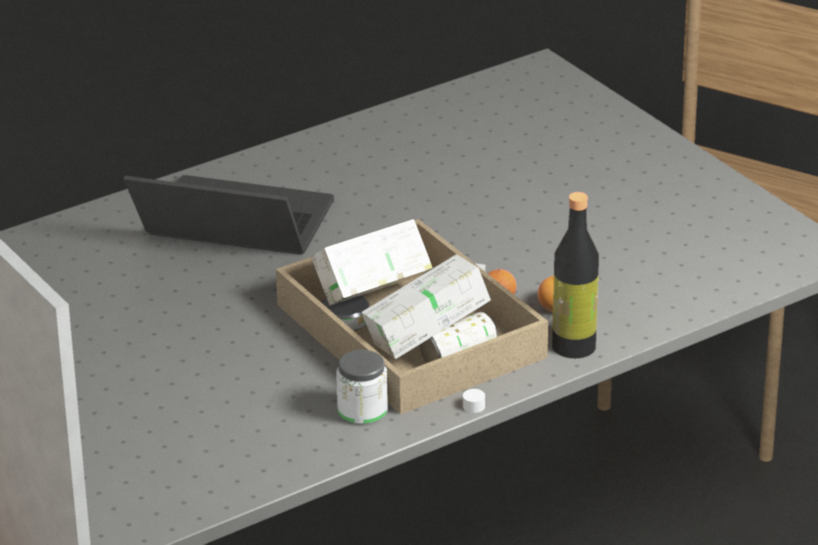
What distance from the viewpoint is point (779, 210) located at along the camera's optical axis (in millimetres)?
5055

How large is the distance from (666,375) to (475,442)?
1.612 ft

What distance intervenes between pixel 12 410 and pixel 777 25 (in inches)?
84.54

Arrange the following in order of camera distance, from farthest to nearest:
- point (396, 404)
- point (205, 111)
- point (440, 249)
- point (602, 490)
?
point (205, 111) > point (602, 490) > point (440, 249) > point (396, 404)

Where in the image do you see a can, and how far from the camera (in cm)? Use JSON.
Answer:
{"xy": [458, 336], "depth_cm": 460.1}

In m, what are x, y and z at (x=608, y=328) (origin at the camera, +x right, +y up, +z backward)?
(0.348, -0.097, -4.729)

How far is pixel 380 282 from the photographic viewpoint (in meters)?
4.71

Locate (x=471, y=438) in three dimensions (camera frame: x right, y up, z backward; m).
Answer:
(0.134, -0.354, -5.795)

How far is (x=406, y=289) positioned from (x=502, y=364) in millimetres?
208

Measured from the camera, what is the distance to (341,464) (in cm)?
440.2

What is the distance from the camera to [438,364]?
4513 millimetres

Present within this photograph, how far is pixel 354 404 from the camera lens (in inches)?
175.96

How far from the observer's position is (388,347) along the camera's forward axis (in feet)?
14.98

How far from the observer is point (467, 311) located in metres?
4.61

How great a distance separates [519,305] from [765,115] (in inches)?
96.66

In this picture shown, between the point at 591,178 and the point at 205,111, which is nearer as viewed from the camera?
the point at 591,178

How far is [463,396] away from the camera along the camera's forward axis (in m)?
4.52

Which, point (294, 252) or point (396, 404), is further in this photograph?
point (294, 252)

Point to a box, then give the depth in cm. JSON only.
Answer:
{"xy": [371, 262], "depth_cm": 471.1}
